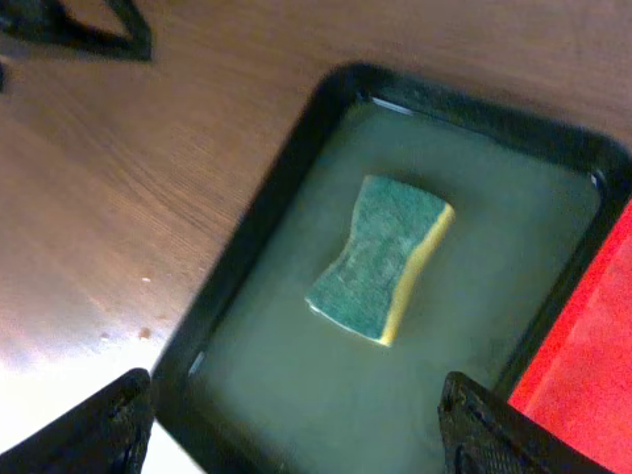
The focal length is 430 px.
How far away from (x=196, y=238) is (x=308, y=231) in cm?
10.2

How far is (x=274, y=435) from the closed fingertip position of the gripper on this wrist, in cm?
21.2

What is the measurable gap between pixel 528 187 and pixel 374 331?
12.5cm

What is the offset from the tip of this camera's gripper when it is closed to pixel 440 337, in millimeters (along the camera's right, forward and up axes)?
(79, 163, -25)

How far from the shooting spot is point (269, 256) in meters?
0.318

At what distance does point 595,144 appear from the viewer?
220 millimetres

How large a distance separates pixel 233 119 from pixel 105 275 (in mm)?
184

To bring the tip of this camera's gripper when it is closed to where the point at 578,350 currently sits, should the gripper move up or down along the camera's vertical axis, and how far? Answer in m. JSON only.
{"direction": "down", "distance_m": 0.025}

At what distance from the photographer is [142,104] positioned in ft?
1.376

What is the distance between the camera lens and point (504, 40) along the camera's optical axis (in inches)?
11.49

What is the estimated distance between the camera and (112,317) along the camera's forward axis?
1.196 ft

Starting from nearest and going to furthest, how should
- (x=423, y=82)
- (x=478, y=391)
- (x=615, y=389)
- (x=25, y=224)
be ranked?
(x=478, y=391)
(x=615, y=389)
(x=423, y=82)
(x=25, y=224)

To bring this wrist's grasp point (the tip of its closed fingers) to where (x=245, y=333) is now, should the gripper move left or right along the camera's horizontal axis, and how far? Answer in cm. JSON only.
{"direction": "left", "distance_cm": 4.6}

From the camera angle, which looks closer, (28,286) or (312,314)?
(312,314)

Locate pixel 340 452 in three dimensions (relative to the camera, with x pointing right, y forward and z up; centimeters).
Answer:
(1.5, 26.4, -13.3)

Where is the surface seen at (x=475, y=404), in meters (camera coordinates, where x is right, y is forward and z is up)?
(0.029, 0.079, -0.030)

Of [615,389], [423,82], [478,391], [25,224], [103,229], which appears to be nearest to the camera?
[478,391]

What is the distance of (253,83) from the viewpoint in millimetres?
369

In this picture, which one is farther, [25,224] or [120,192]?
[25,224]

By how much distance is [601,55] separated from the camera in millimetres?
266

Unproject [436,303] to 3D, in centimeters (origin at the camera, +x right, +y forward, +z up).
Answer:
(7.3, 26.4, -4.0)

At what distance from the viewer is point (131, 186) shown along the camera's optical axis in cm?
39.7

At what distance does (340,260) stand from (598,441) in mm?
161

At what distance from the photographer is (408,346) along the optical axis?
0.865 ft

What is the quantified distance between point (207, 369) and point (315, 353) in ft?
0.288

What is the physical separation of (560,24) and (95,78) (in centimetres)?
44.4
